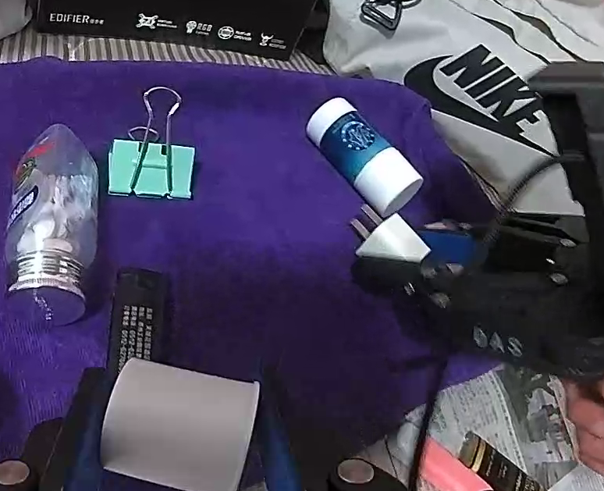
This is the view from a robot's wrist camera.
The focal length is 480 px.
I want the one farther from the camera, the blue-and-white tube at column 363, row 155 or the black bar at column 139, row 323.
blue-and-white tube
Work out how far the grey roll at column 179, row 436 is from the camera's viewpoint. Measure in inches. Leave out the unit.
3.8
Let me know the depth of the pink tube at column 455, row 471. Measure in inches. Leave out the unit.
8.0
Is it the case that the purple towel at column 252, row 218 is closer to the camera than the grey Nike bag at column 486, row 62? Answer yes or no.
yes
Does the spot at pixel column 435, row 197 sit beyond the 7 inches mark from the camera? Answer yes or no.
yes
